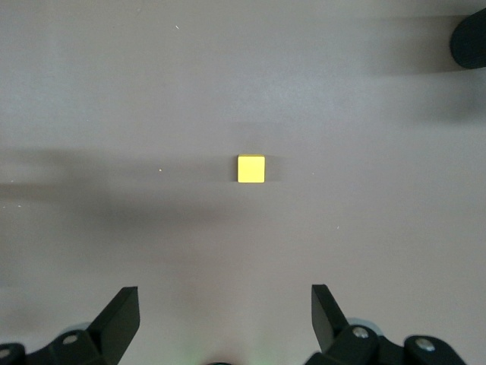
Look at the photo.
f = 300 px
- Is the yellow block near [251, 168] right of the gripper or left of it? Answer in a sentence.
- With respect to the fingers, the yellow block near [251, 168] is located on the right.
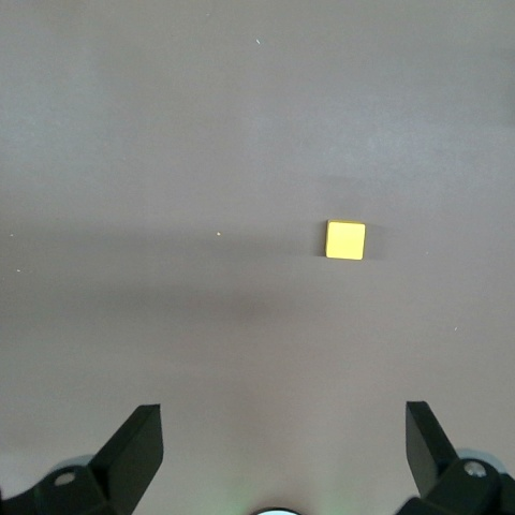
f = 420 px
- Is the block near [343, 239] right of the gripper or left of it? Answer in a sentence.
- With respect to the fingers, the block near [343, 239] is located on the right.
